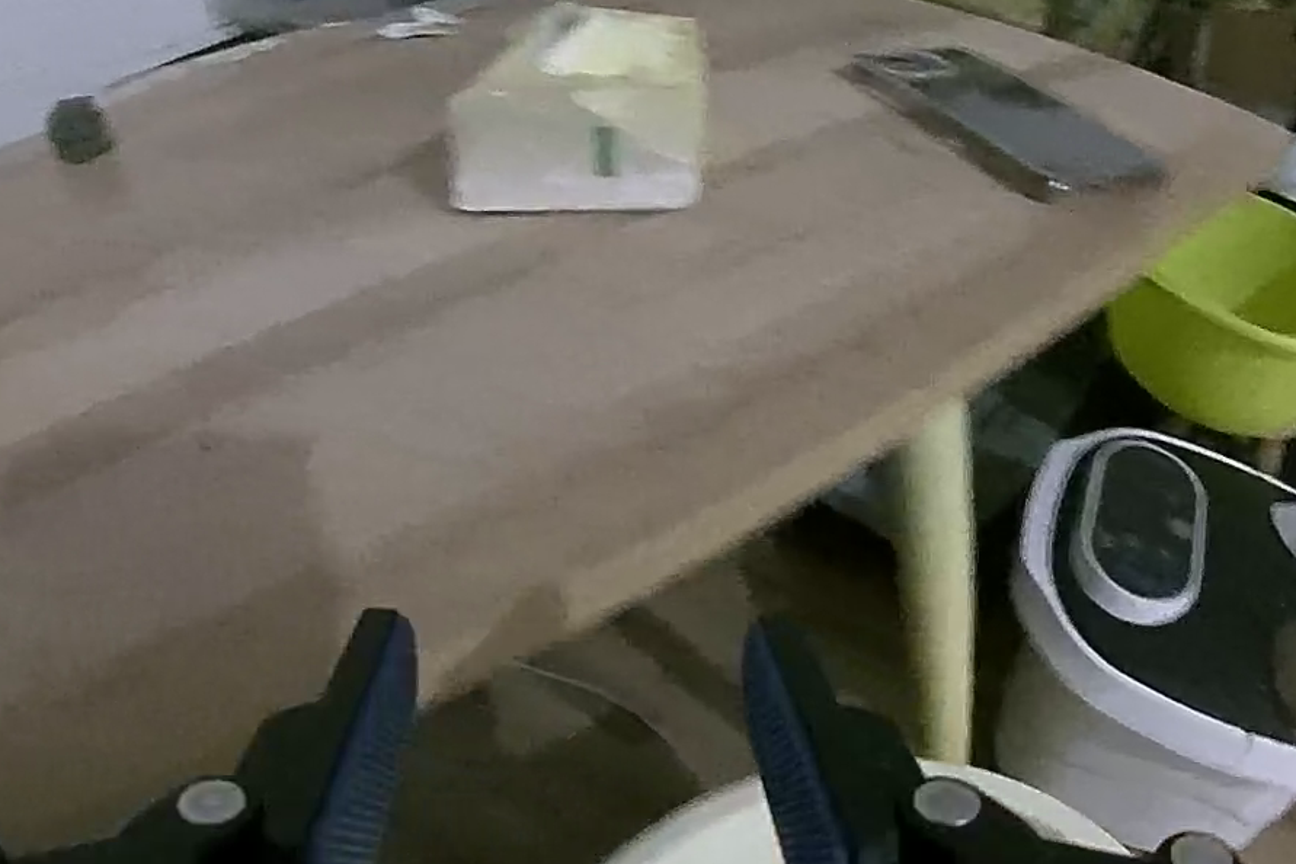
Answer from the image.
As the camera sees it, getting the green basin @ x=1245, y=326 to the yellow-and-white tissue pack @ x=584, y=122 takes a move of 70.9 cm left, 2.8 cm up and 42.1 cm back.
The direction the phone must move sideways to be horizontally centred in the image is left.
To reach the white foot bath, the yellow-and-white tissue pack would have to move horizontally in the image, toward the right.
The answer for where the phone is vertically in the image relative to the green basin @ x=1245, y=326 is up.
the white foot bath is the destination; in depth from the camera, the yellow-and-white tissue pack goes farther
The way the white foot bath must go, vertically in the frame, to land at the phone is up.
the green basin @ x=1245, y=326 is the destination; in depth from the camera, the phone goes farther
